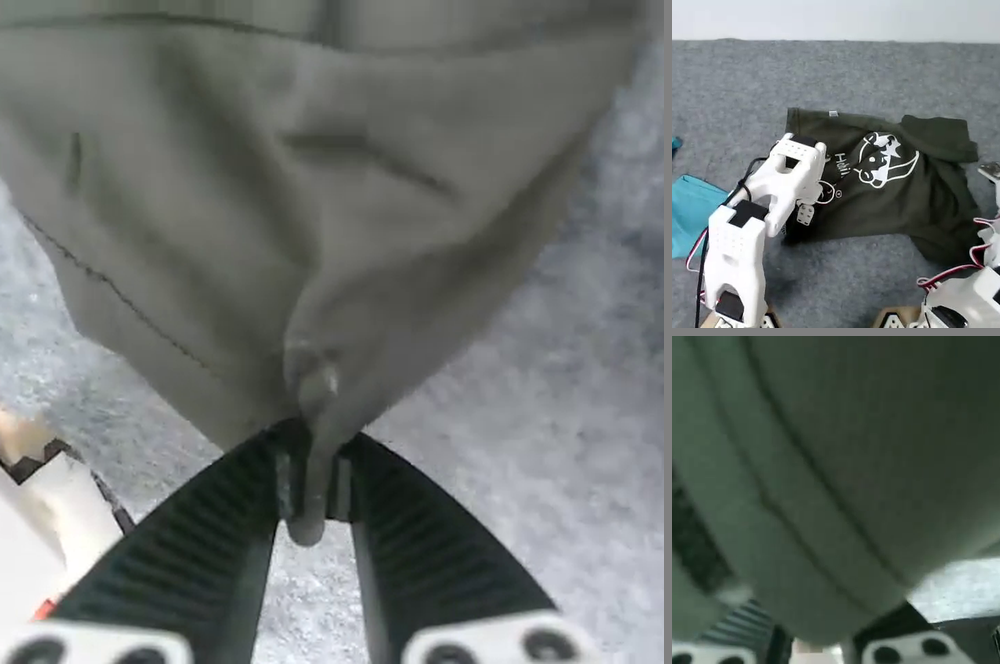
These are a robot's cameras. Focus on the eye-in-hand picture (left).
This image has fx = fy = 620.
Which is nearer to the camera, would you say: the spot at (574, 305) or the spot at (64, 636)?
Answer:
The spot at (64, 636)
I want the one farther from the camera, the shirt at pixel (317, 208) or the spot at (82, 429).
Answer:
The spot at (82, 429)
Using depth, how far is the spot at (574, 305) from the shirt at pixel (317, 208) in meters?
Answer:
0.055 m
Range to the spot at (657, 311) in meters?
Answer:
0.119 m
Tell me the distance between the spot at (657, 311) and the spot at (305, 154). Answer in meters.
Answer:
0.074 m
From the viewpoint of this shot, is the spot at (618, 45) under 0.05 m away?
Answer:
No
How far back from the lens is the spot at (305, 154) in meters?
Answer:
0.114 m
